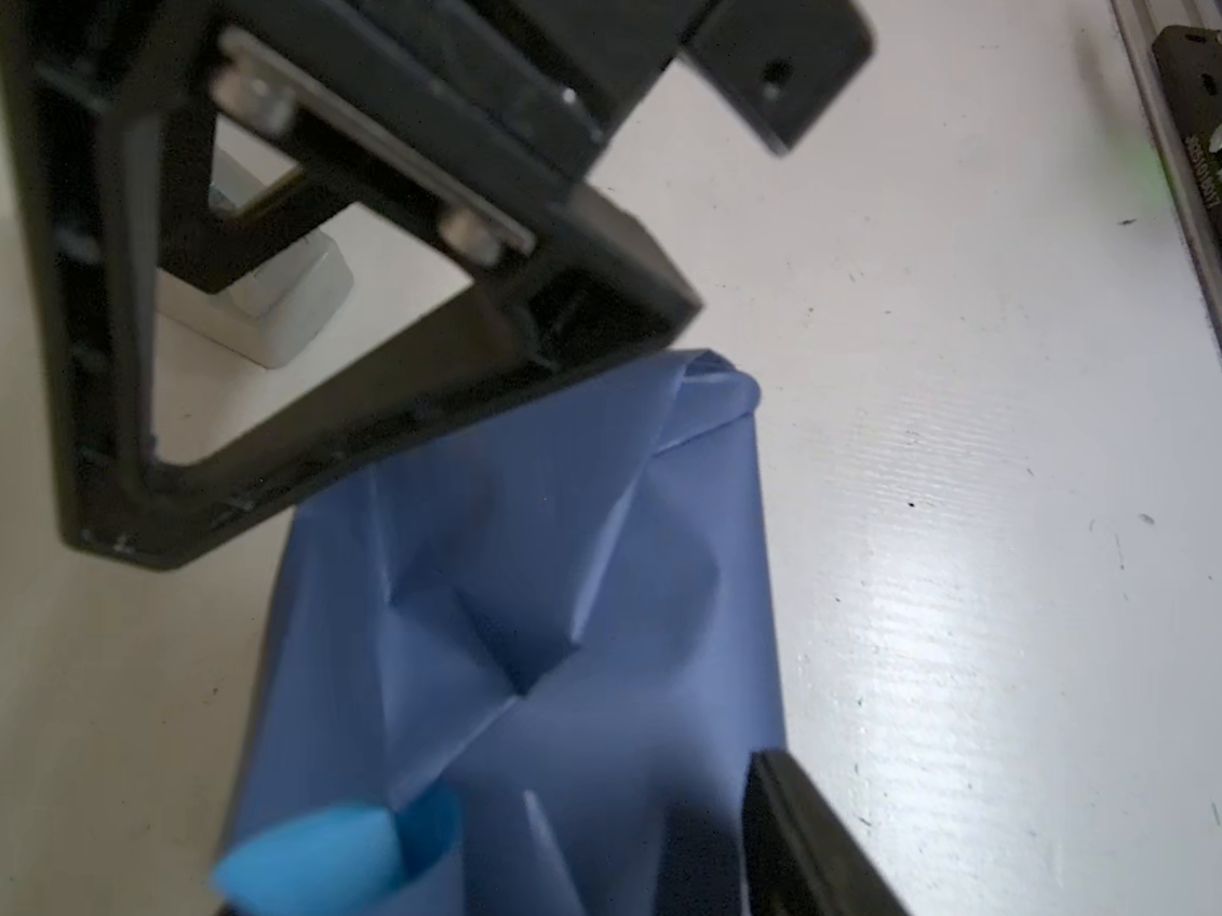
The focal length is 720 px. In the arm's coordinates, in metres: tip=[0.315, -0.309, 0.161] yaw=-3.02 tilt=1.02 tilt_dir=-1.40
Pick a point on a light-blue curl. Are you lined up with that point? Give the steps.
Light-blue curl: pixel (321, 856)
Going straight down, the gripper lands at: (565, 799)
Gap right in the picture ≈ -0.023 m
Gap up in the picture ≈ -0.005 m
Picture right, in the arm's axes = (cos(yaw), sin(yaw)) = (cos(-3.02), sin(-3.02)) = (-0.993, -0.121)
Picture up, in the arm's axes = (-sin(yaw), cos(yaw)) = (0.121, -0.993)
Move = gap right × picture right + gap up × picture up = -0.023 × (-0.993, -0.121) + (-0.005) × (0.121, -0.993) = (0.022, 0.008) m
Target = tip + move = (0.315, -0.309) + (0.022, 0.008) = (0.337, -0.301) m
Length of the move = √(0.022² + 0.008²) = 0.023 m
Lined up (within 0.02 m)? 0.023 ≥ 0.02, so no
